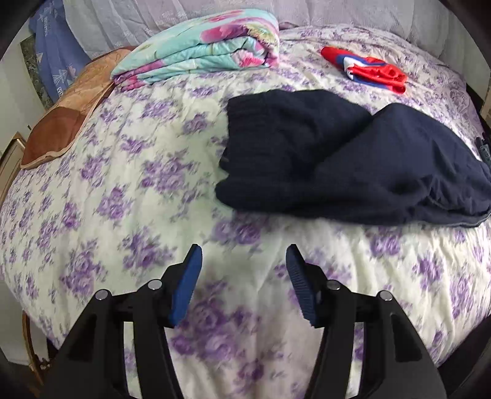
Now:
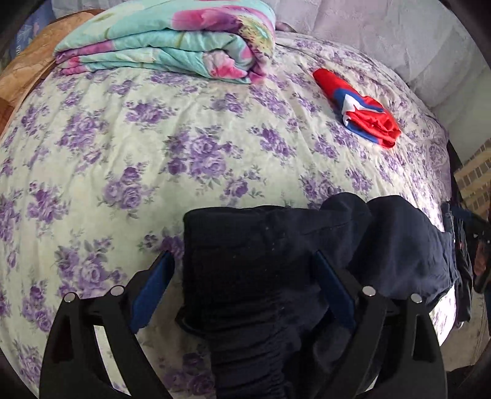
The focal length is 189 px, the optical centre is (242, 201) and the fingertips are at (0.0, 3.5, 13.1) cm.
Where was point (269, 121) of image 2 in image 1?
[287, 82]
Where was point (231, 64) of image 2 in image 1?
[251, 55]
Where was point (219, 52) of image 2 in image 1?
[240, 50]
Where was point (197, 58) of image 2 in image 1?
[227, 57]
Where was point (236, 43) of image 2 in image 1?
[249, 41]
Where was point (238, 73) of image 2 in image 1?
[258, 61]
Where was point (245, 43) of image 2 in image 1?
[254, 40]
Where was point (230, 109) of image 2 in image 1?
[257, 79]
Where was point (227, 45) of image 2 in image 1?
[244, 44]
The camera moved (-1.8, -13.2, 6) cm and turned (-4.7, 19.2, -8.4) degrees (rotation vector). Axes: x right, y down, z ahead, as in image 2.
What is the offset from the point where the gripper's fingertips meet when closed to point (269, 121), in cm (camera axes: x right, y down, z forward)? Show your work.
Same point in image 1: (287, 82)
Lens distortion: too large to triangulate
Estimated depth: about 23.0 cm
Right of the camera: about 3.5 cm
Down from the camera: about -10.6 cm
Offset = (right, down, depth) - fingertips = (3.5, -10.6, 23.0) - (0.0, 3.5, 13.1) = (3.5, -14.1, 9.9) cm
Between the fingers? no
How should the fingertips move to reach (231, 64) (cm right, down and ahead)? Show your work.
Same point in image 1: (251, 55)
Lens distortion: too large to triangulate
Estimated depth: about 21.7 cm
Right of the camera: about -1.6 cm
Down from the camera: about -19.6 cm
Offset = (right, down, depth) - fingertips = (-1.6, -19.6, 21.7) - (0.0, 3.5, 13.1) = (-1.6, -23.1, 8.6) cm
Between the fingers? no
